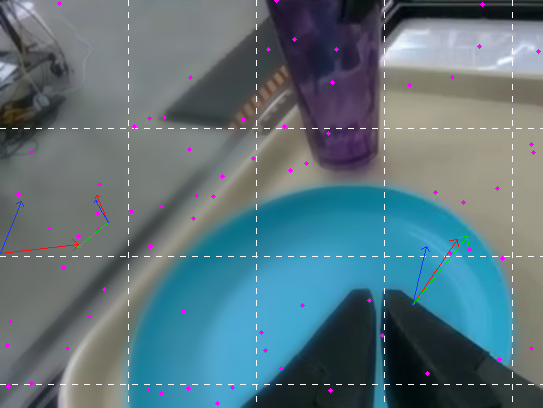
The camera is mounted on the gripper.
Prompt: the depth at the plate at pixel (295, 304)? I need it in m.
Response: 0.38 metres.

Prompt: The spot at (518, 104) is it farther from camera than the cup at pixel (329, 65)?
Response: yes

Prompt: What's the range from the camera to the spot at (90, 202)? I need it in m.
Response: Estimated at 2.23 metres.

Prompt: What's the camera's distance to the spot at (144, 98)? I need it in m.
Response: Estimated at 2.78 metres.

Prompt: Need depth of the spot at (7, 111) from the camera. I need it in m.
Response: Around 2.85 metres.

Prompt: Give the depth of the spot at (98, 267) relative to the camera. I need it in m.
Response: 1.93 metres or so.

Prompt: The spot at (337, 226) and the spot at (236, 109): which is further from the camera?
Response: I'd go with the spot at (236, 109).

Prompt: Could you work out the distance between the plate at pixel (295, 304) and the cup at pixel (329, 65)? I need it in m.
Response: Around 0.18 metres.

